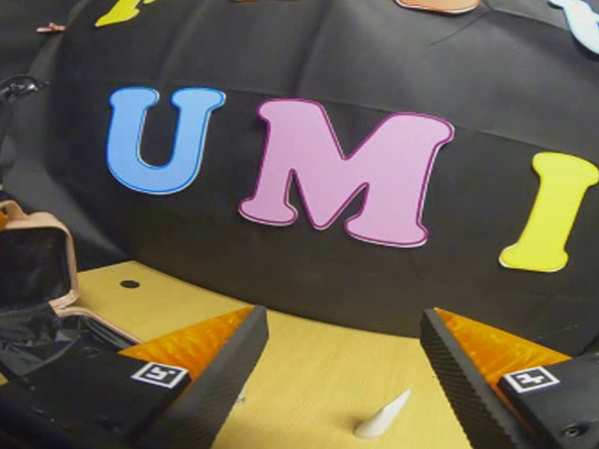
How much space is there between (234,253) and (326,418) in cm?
45.9

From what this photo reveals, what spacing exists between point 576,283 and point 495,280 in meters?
0.241

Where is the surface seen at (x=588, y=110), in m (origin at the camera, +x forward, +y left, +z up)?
(0.384, -0.634, 0.285)

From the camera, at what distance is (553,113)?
0.424 meters

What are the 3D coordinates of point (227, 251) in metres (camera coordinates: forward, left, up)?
(0.713, 0.173, -0.073)

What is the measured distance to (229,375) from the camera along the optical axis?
0.096m

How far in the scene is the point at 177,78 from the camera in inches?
24.99

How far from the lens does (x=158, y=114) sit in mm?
650

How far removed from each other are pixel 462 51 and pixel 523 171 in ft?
1.034

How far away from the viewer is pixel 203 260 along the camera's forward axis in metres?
0.742

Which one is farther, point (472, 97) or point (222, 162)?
point (222, 162)

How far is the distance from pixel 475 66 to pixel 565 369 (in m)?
0.645

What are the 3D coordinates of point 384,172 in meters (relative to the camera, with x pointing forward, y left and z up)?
(0.560, -0.161, 0.112)

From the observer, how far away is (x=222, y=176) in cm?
67.2

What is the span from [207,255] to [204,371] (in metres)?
0.677

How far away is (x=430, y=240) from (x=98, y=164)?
2.802 ft

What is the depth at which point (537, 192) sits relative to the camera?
18.55 inches

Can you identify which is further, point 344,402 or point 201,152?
point 201,152

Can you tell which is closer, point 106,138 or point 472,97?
point 472,97

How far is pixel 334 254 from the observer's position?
0.634 meters

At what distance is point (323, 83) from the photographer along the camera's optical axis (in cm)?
56.2
